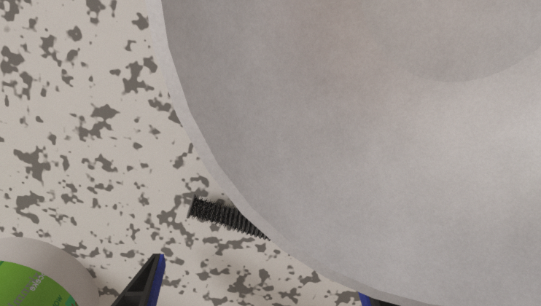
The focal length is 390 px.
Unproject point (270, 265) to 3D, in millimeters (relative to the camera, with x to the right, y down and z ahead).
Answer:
(0, 49, 170)

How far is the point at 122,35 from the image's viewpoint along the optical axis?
0.422 ft

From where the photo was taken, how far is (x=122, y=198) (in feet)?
0.516

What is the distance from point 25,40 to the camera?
130 mm

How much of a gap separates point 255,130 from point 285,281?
9.4 cm

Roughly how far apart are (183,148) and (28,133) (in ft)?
0.194

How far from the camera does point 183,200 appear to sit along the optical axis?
0.157m

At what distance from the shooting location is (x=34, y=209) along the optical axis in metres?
0.161

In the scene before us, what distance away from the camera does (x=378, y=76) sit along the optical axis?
0.418ft

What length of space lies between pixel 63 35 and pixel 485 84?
5.52 inches

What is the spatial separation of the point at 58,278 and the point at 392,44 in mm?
157

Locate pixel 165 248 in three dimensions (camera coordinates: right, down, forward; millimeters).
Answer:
(-46, 41, 168)

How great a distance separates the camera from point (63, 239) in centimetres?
16.8

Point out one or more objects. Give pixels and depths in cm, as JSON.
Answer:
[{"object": "bowl", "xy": [384, 125], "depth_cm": 13.0}]

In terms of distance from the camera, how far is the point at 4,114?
0.142 metres
